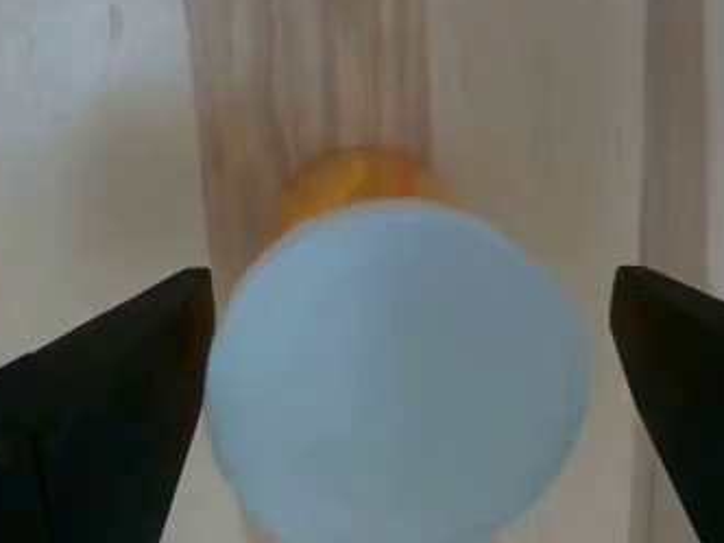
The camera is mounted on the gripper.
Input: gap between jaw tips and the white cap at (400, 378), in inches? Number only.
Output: 1.1
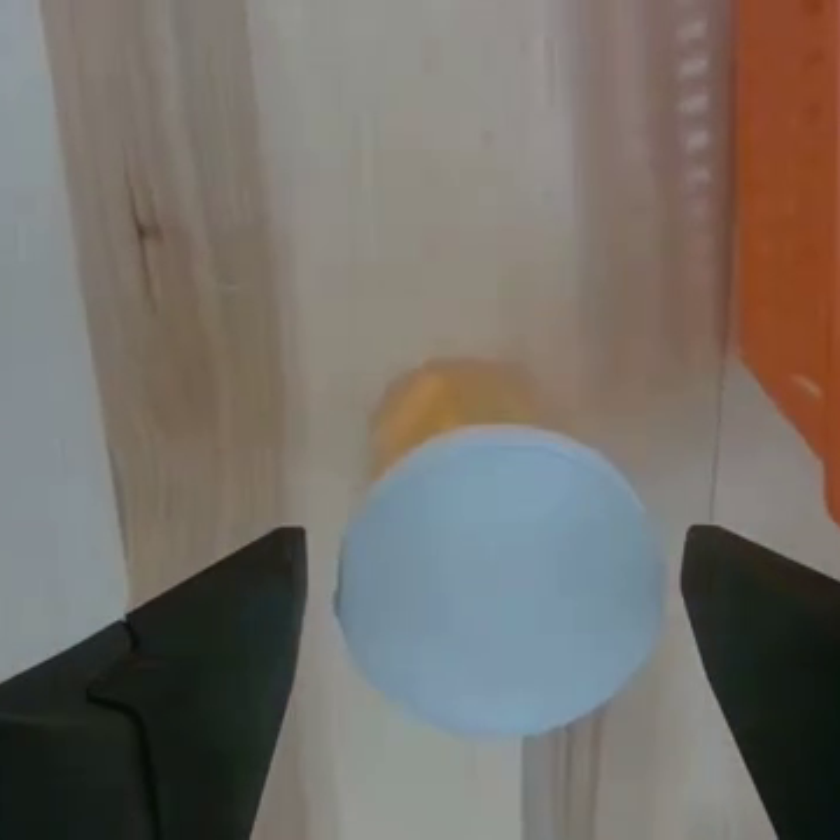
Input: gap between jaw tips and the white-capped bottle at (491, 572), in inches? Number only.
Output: 0.4
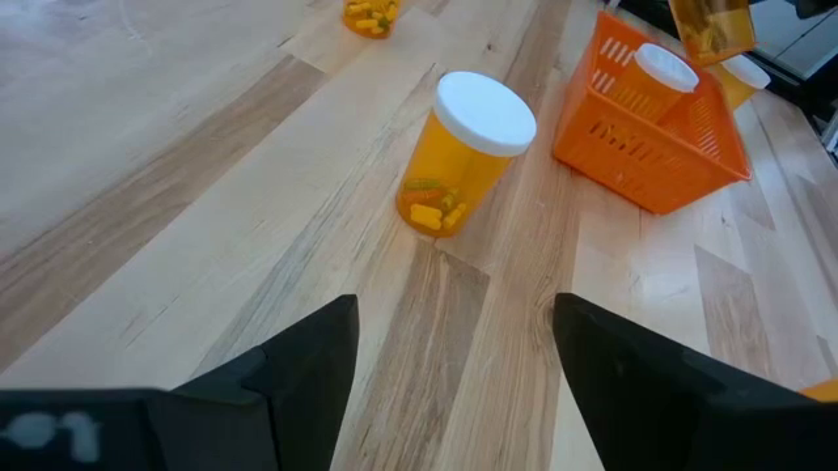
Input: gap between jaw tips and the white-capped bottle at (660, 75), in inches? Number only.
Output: 10.2
